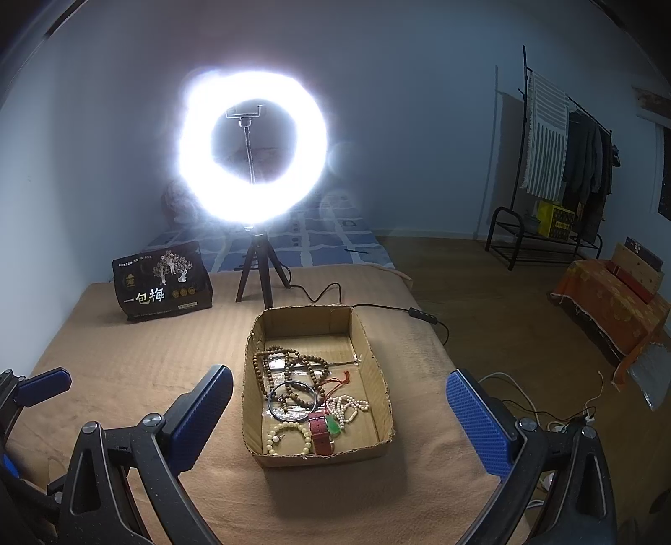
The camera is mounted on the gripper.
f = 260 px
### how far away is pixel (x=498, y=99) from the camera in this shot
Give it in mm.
The camera is 1305mm from pixel (x=498, y=99).

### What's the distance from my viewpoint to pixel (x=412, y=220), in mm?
About 1877mm from the camera.

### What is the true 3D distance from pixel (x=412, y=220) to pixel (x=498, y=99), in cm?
Around 132cm.

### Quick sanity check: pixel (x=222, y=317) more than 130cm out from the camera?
no

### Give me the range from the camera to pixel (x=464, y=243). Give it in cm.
187cm.

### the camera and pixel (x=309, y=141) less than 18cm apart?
no

